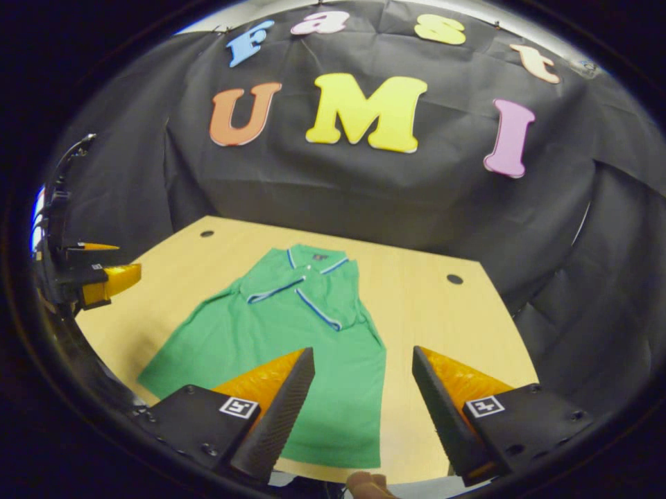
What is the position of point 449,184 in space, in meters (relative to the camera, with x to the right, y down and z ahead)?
(0.354, -0.234, 0.599)

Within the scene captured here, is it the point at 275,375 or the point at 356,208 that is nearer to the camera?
the point at 275,375

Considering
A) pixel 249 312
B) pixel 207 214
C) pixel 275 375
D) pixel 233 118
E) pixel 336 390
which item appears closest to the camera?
pixel 275 375

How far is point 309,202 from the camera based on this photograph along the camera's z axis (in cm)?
75.3

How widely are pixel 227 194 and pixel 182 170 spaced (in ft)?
1.036

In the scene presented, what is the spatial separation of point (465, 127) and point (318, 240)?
64.5 cm

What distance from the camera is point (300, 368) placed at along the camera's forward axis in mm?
116

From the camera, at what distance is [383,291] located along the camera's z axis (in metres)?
0.529

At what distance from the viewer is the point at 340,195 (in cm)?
71.6

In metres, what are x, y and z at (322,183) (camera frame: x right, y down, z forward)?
(-0.040, -0.248, 0.709)

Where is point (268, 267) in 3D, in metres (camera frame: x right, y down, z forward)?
(-0.176, 0.055, 0.585)

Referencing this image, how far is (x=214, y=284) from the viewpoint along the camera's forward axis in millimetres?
491

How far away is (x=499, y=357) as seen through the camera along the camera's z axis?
0.313m

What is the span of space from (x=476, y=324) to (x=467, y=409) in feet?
1.558

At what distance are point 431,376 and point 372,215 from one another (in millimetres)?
669

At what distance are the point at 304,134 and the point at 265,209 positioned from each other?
34.1 cm

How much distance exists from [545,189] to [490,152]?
0.269 m

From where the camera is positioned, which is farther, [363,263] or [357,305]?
[363,263]

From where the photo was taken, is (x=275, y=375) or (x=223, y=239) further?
(x=223, y=239)

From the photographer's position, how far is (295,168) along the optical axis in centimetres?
70.3

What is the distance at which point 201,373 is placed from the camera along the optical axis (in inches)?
10.29

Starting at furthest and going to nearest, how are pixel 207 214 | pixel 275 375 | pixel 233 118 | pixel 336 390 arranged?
pixel 207 214, pixel 233 118, pixel 336 390, pixel 275 375

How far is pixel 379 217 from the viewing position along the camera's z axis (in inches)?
28.46
